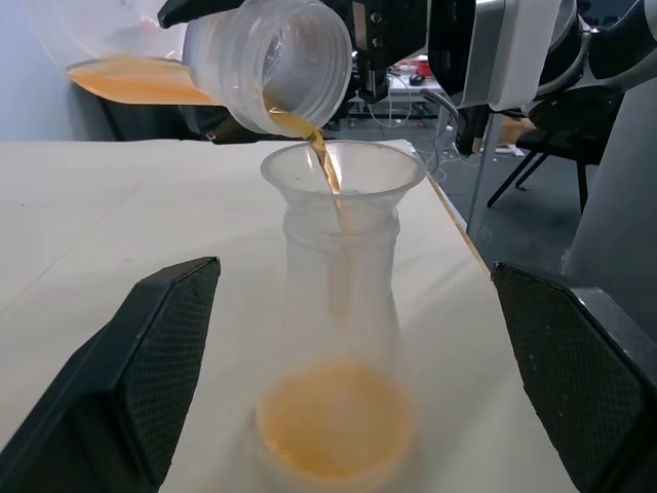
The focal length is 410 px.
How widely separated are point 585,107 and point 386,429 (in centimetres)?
28.7

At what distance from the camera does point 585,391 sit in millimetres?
66

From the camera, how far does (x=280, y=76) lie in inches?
6.77

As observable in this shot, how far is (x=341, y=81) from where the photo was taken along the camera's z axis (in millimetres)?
170

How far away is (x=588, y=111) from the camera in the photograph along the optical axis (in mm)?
312

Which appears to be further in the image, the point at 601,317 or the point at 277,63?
the point at 277,63

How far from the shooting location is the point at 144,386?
0.200 ft

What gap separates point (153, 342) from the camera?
0.209 feet

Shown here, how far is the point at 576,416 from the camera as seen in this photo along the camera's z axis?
6.8cm

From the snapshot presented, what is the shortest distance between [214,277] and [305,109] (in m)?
0.104

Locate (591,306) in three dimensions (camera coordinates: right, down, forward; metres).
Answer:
(0.045, 0.010, 0.069)

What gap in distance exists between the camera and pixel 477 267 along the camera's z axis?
13.15 inches

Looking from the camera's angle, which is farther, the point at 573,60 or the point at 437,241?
the point at 437,241

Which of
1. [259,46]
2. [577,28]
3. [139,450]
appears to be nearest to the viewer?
[139,450]

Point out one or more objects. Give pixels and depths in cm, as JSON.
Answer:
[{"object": "bottle", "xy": [338, 410], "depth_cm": 20.6}]

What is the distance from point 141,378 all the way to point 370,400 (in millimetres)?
170

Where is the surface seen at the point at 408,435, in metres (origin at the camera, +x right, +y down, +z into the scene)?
(0.039, 0.092, 0.194)
